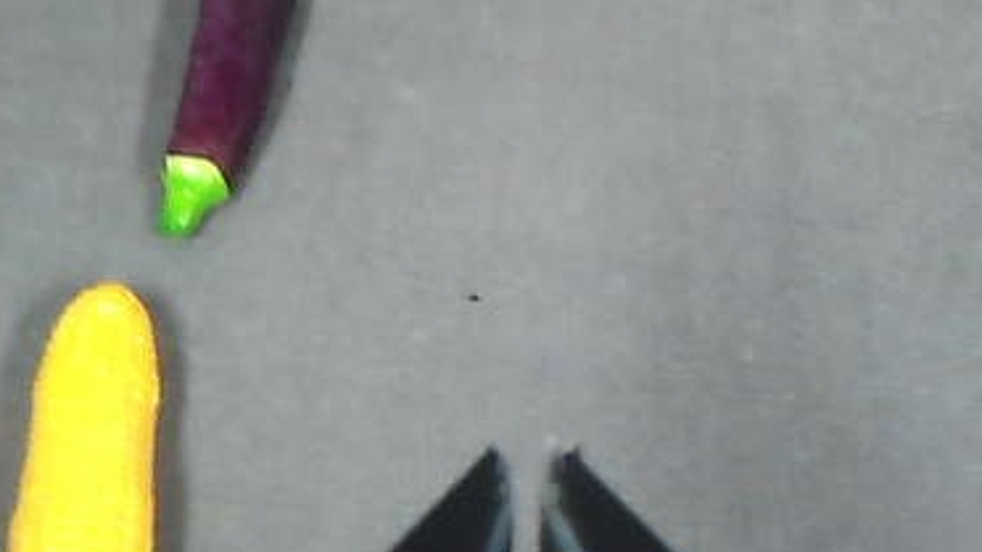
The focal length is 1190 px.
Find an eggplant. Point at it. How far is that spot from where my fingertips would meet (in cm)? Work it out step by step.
Where the fingertips would meet: pixel (540, 476), depth ≈ 13.4 cm
Eggplant: pixel (246, 1), depth ≈ 50.9 cm
Forward = object depth - fingertip depth = 50.9 - 13.4 = 37.5 cm
Right of the fingertips ≈ -12.6 cm
Down from the fingertips ≈ -13.1 cm
Total distance = √(forward² + right² + down²) = √(37.5² + (-12.6)² + (-13.1)²) = 41.7 cm
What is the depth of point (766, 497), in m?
0.49
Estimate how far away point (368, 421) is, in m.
0.47
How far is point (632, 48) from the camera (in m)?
0.60
